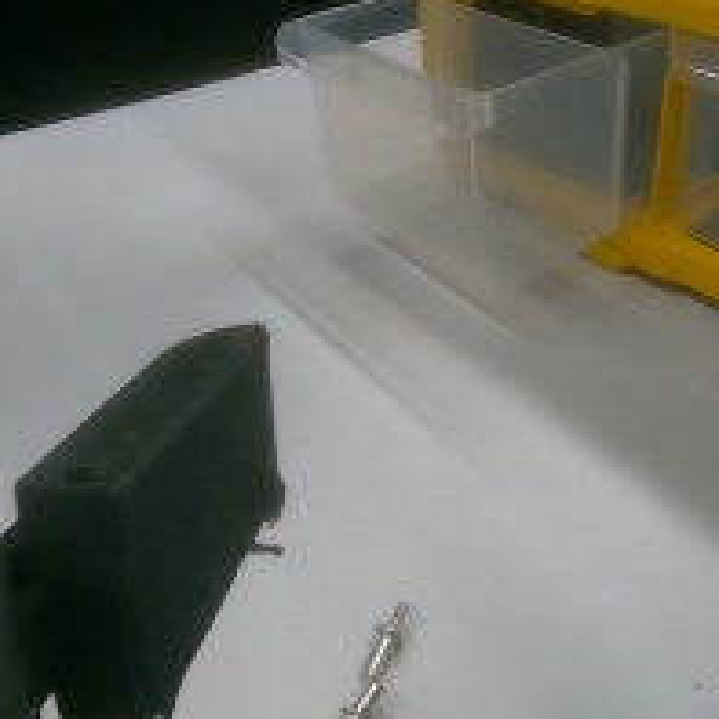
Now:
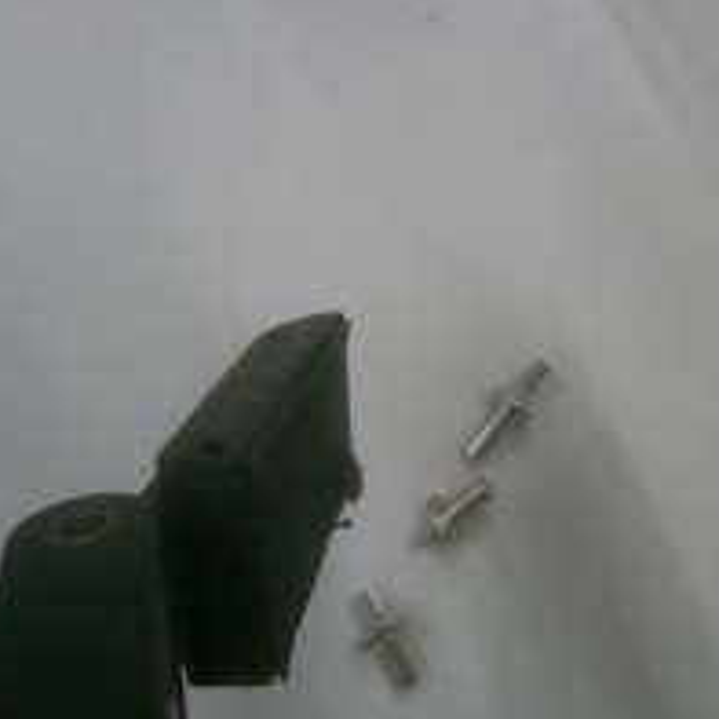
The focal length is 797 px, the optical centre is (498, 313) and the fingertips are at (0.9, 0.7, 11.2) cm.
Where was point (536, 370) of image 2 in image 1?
[401, 608]
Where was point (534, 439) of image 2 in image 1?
[410, 660]
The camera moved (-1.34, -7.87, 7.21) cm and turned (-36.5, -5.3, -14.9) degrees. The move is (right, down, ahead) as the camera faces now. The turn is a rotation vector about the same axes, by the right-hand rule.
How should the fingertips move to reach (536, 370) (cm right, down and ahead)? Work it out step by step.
In image 1: (401, 608)
Lens distortion: small
With the camera's turn undone = (401, 608) rotated by (36.5, 5.3, 14.9) degrees = (474, 62)
Parallax in y = 62 - 370 = -308 px
Pixels from centre = 62 - 313 = -251 px
Depth = (focal length * move down - pixels from centre * move ahead) / parallax = (797 * (-7.87) - (-251) * 7.21) / (-308) = (-6272.39 - (-1809.71)) / (-308) = -4462.68 / (-308) = 14.5 cm
Right of the camera = (x - centre x) * depth / focal length = (536 - 498) * 14.5 / 797 = 0.7 cm
Down from the camera = (y - centre y) * depth / focal length = (370 - 313) * 14.5 / 797 = 1.0 cm
From the fingertips = (right, down, depth) - fingertips = (0.7, 1.0, 14.5) - (0.9, 0.7, 11.2) = (-0.2, 0.3, 3.3) cm
Between the fingers? no
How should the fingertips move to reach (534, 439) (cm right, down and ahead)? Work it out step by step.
In image 1: (410, 660)
Lens distortion: small
With the camera's turn undone = (410, 660) rotated by (36.5, 5.3, 14.9) degrees = (473, 111)
Parallax in y = 111 - 439 = -328 px
Pixels from centre = 111 - 313 = -202 px
Depth = (focal length * move down - pixels from centre * move ahead) / parallax = (797 * (-7.87) - (-202) * 7.21) / (-328) = (-6272.39 - (-1456.42)) / (-328) = -4815.97 / (-328) = 14.7 cm
Right of the camera = (x - centre x) * depth / focal length = (534 - 498) * 14.7 / 797 = 0.7 cm
Down from the camera = (y - centre y) * depth / focal length = (439 - 313) * 14.7 / 797 = 2.3 cm
From the fingertips = (right, down, depth) - fingertips = (0.7, 2.3, 14.7) - (0.9, 0.7, 11.2) = (-0.2, 1.6, 3.5) cm
Between the fingers? no
